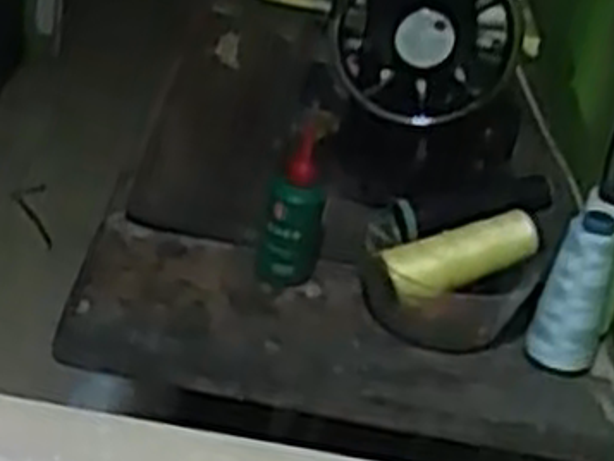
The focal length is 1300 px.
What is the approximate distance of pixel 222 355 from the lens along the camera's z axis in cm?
86.1

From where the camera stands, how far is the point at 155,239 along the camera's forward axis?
3.189 feet

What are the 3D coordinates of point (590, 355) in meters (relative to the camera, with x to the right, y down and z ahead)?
(0.191, 0.085, 0.903)

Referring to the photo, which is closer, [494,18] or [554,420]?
[554,420]

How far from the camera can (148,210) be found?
3.260ft

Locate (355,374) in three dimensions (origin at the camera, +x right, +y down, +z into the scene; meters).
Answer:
(0.032, 0.096, 0.876)

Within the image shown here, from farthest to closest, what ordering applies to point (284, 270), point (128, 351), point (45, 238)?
1. point (45, 238)
2. point (284, 270)
3. point (128, 351)

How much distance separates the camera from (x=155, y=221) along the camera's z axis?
990 millimetres

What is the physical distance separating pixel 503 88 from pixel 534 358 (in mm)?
196

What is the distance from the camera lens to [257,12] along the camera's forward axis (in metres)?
1.343

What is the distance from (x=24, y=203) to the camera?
2397 millimetres

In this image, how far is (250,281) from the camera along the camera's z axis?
95.7 centimetres

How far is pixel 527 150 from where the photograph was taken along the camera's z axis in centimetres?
108.4

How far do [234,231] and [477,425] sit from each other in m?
0.242

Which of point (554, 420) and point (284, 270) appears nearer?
point (554, 420)

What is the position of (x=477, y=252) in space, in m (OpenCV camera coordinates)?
(0.115, 0.015, 0.901)

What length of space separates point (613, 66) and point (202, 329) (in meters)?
0.629

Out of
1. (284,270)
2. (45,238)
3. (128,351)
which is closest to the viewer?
(128,351)

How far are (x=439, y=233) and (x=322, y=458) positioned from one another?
0.667ft

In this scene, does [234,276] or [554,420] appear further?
[234,276]

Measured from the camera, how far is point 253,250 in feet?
3.191

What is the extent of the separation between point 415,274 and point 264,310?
10.8 centimetres

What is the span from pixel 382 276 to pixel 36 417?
0.284 meters
